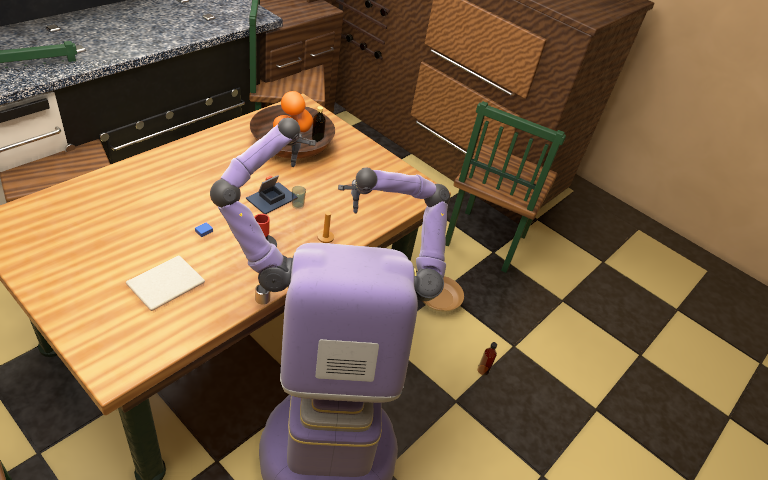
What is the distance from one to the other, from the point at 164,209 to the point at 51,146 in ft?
3.222

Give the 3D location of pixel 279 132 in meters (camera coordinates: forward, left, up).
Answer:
(1.933, 0.330, 0.339)

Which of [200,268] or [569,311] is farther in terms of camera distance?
[569,311]

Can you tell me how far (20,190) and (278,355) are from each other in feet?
4.663

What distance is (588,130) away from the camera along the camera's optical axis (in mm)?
3943

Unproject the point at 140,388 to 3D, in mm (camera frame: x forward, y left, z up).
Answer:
(1926, 766, -467)

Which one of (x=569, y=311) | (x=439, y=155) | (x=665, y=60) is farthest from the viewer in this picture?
(x=439, y=155)

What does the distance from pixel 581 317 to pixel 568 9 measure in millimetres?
1668

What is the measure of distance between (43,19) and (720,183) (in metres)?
4.014

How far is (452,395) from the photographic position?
2956 mm

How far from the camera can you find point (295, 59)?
3.900 m

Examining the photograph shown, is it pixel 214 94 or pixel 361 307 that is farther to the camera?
pixel 214 94

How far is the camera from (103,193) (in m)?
2.510

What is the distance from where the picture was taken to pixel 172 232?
240.4cm

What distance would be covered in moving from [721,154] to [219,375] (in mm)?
3178

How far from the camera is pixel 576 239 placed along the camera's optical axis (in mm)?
3949

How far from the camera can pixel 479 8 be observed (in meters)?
3.466

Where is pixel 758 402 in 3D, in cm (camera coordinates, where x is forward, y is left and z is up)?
(318.9, -195.0, -84.6)

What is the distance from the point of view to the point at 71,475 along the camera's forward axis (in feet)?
7.984

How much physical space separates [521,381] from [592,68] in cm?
173.7

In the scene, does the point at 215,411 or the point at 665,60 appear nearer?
the point at 215,411

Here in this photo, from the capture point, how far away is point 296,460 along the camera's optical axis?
2.301 metres

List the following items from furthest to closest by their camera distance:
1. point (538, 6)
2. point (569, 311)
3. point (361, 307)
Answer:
point (569, 311), point (538, 6), point (361, 307)
